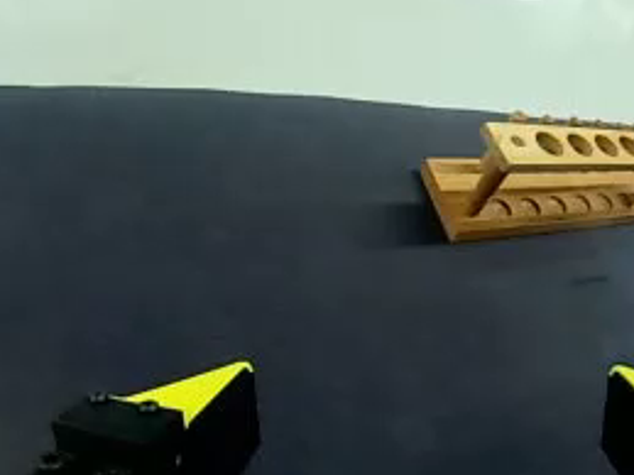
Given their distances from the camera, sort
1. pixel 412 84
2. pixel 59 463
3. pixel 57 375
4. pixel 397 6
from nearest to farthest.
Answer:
pixel 59 463, pixel 57 375, pixel 412 84, pixel 397 6

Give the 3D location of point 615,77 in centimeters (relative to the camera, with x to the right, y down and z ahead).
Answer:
(158.8, -86.7, 234.8)

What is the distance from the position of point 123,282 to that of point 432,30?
2.17 meters

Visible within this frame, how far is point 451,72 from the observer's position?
196.7 cm

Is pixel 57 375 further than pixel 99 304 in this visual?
No

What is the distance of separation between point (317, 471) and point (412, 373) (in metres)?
0.08

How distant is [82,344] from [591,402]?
11.98 inches

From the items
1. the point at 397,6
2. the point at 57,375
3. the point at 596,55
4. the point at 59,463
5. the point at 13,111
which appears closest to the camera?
the point at 59,463

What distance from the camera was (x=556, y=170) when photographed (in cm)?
30.2

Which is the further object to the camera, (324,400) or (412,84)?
(412,84)

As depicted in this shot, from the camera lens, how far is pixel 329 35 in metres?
1.91

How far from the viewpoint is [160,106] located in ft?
1.17

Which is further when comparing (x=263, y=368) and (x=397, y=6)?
(x=397, y=6)

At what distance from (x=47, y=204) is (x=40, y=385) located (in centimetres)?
11.2

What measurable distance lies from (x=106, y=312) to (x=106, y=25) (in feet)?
5.62

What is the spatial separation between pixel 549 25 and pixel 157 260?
2861 mm

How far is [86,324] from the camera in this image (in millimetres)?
257

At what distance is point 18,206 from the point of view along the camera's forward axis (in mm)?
284

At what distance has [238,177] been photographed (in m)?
0.34

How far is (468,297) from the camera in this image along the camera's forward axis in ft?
1.05

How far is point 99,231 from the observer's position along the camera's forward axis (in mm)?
290

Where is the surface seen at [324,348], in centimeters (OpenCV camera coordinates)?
(0.2, 6.1, 28.1)

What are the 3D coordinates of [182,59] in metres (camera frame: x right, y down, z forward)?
(-0.477, -0.573, 1.632)
